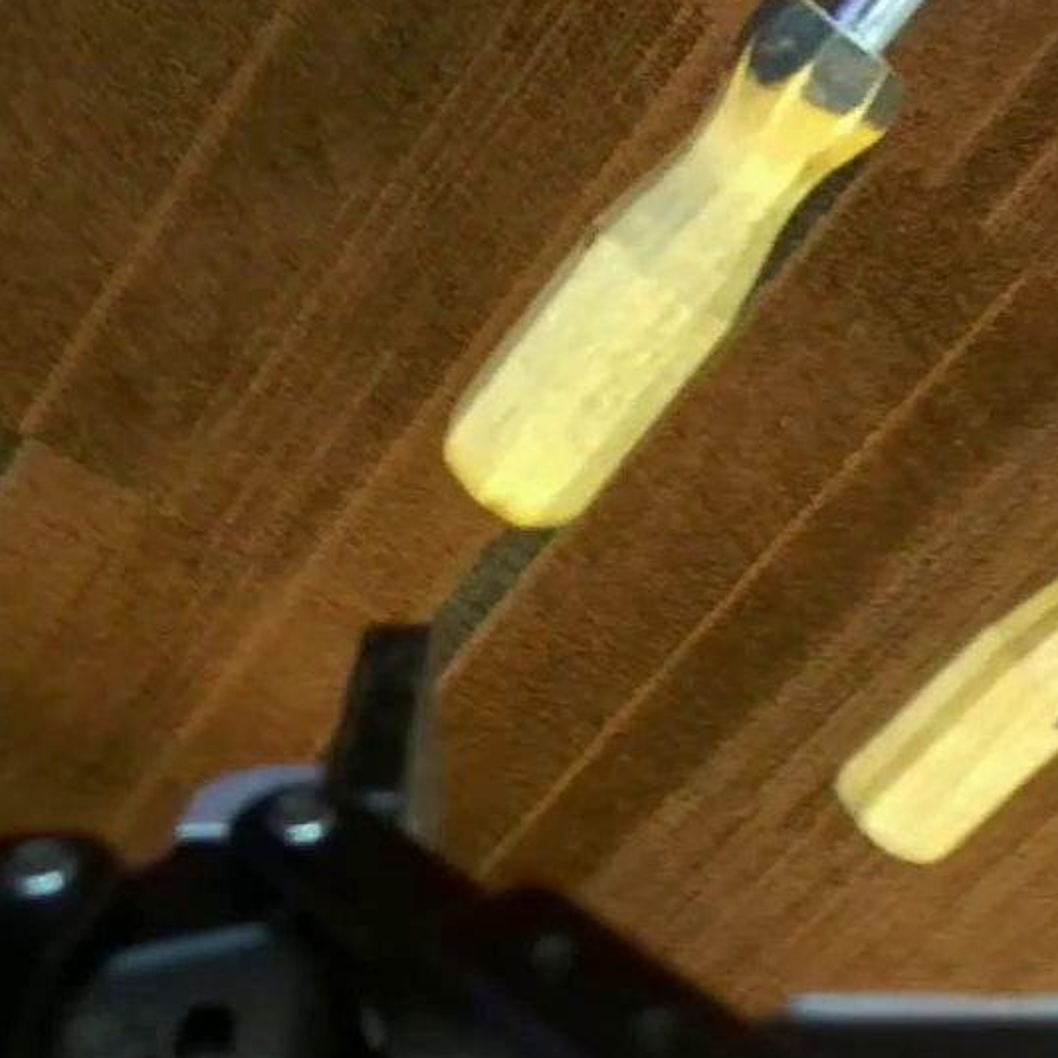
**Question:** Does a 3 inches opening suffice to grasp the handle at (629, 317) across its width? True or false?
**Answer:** True.

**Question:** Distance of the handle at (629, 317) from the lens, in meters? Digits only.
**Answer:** 0.300

